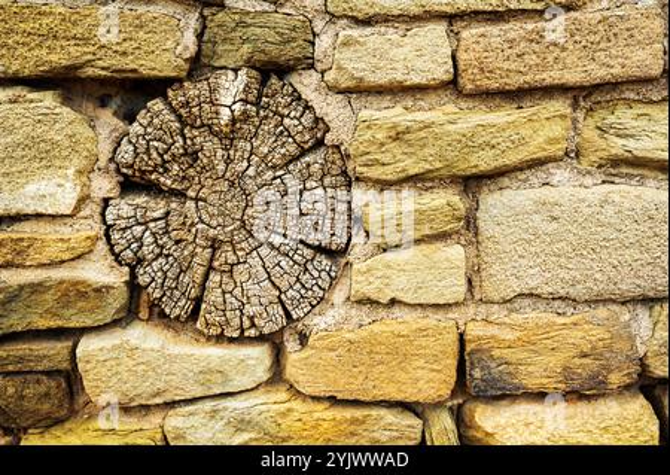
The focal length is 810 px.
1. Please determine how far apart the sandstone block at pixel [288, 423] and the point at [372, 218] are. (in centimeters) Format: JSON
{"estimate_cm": 23.8}
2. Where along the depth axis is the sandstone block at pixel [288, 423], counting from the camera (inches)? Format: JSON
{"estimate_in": 33.9}
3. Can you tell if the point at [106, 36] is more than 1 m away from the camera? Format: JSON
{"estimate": false}
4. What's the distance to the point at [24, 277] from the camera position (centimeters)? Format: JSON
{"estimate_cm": 82.3}
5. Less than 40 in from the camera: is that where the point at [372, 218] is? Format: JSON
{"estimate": true}
